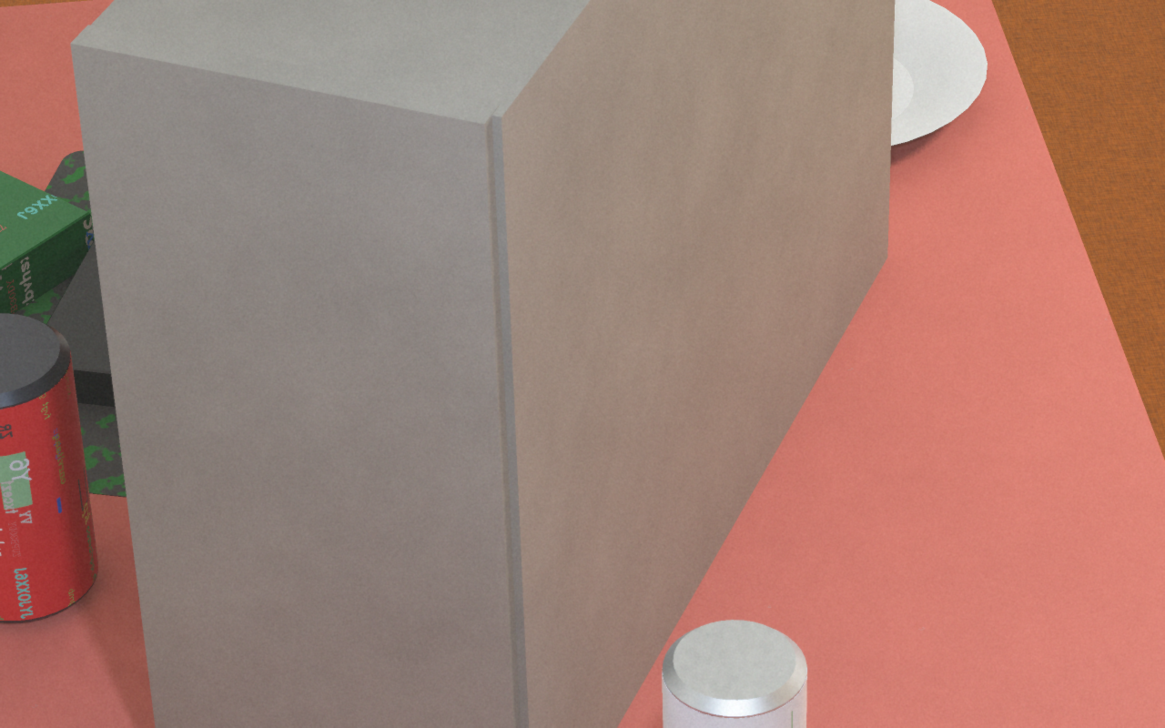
Depth to the spot at pixel (471,274), please. [m] Number only.
1.30
How far is the spot at pixel (151,175) from me, looking through this camera? [m] Number only.
1.33
Which has more distance from the camera: the spot at pixel (396,482) or the spot at pixel (940,245)?
spot at pixel (940,245)
